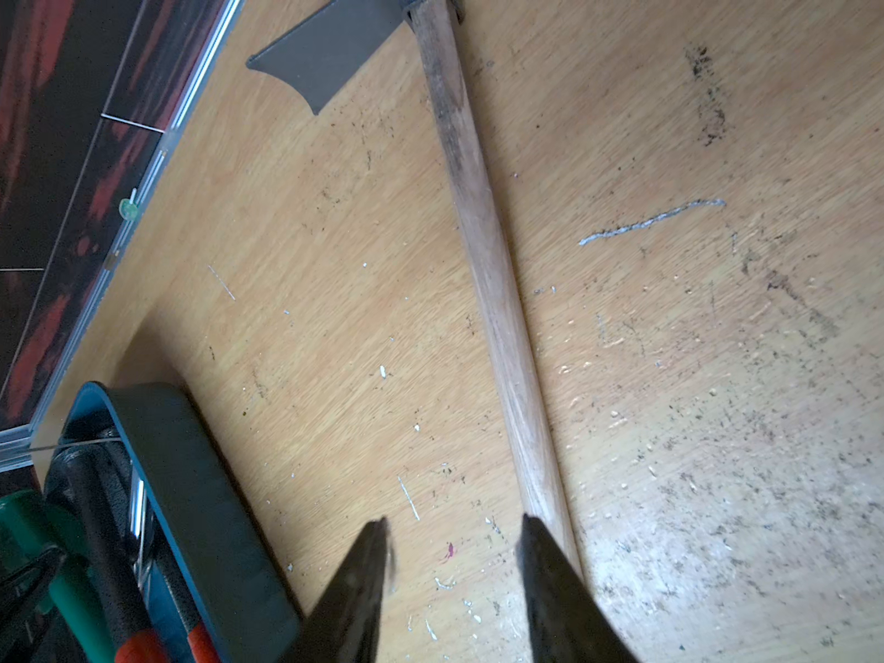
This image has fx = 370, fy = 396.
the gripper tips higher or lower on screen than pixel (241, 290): lower
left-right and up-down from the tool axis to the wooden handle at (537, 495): right by 50 mm; down by 77 mm
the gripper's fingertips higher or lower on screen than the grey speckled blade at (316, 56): lower
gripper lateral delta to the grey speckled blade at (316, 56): left by 84 mm
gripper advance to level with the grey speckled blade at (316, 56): 224 mm
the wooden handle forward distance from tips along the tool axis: 80 mm
